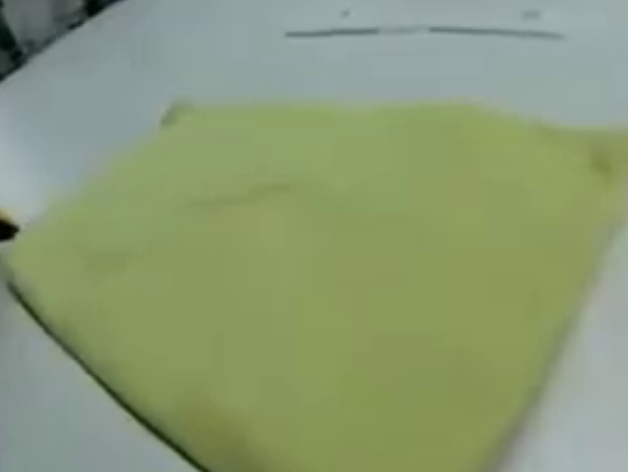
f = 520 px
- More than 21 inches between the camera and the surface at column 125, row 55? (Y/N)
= Y
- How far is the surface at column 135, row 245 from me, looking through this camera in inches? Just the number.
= 11
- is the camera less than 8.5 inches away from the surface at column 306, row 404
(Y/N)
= Y
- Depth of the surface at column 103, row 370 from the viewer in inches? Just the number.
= 9
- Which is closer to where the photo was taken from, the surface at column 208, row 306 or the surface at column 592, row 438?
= surface at column 592, row 438
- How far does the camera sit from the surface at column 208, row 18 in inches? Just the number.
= 29
